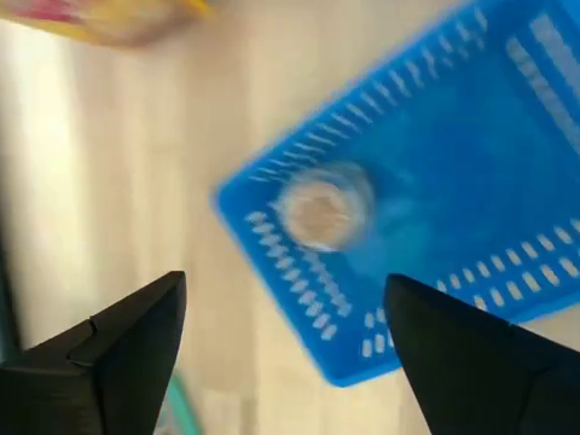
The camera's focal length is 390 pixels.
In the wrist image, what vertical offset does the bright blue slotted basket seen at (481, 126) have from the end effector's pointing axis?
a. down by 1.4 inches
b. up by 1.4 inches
b

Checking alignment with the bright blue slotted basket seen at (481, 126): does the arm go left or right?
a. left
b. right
b

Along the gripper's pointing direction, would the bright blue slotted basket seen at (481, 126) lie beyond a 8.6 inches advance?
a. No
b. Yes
a

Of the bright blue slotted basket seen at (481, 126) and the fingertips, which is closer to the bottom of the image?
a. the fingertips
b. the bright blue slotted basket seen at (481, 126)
a

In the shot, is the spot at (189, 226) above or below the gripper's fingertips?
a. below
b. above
b

